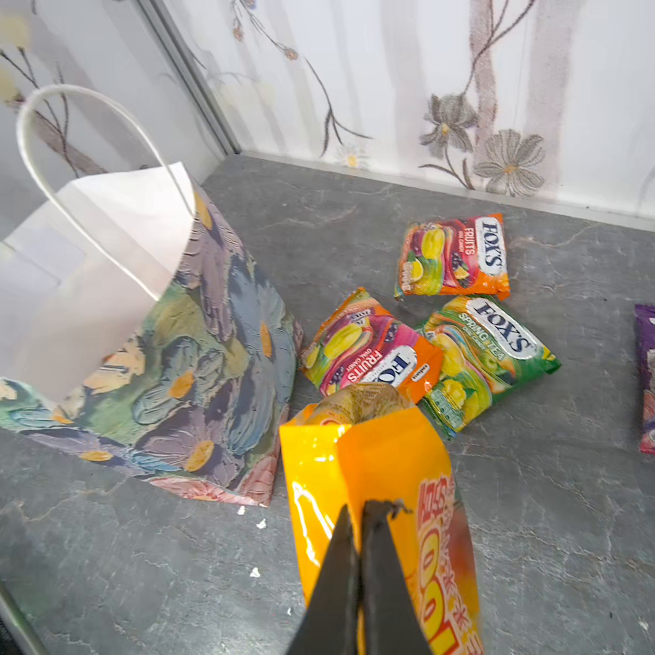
Please work out how wide the orange packet located at column 453, row 253 is. (Unit: cm) Roughly is fine.
Around 13 cm
Give me the range from the camera to the yellow mango pack located at column 351, row 456. (Unit: cm) Roughly is fine.
Around 9 cm
How far does the orange packet located at column 453, row 253 lie from the point of view of this shot? (Unit: cm) Roughly is fine.
Around 47 cm
